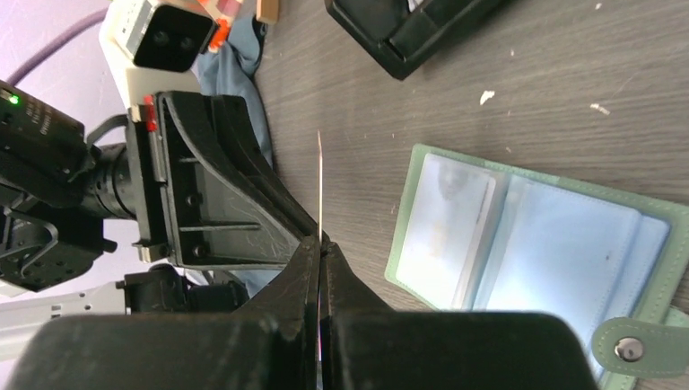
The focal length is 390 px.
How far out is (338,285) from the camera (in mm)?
97

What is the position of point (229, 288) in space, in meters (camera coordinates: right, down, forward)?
(-0.158, 0.129, 0.523)

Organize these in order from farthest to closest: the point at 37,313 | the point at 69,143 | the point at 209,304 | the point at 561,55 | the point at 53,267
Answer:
the point at 209,304
the point at 37,313
the point at 53,267
the point at 69,143
the point at 561,55

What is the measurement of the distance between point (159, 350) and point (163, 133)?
0.200 m

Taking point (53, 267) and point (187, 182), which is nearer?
point (187, 182)

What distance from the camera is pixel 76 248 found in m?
0.269

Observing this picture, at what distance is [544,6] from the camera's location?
21.6 centimetres

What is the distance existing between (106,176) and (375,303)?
22.7 centimetres

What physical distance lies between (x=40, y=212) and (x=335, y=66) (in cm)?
27.1

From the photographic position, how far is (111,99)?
672 millimetres

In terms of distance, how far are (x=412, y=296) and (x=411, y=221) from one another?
5.6 centimetres

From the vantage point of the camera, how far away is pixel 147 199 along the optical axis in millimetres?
214

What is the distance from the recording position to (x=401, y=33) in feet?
0.796

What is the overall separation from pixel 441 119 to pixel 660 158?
0.125 meters

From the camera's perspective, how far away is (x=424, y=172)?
0.870ft

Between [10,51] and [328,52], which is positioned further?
[10,51]

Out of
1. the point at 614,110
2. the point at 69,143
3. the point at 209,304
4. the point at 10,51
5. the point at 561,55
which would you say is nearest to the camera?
the point at 614,110

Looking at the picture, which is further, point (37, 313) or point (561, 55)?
point (37, 313)

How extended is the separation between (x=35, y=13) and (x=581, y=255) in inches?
31.64

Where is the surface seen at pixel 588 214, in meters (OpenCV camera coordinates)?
(0.114, 0.009, 0.185)

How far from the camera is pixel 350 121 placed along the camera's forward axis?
1.160ft

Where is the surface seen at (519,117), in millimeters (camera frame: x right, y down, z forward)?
(99, -44, 224)

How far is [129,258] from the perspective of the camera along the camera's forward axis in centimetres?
70.7
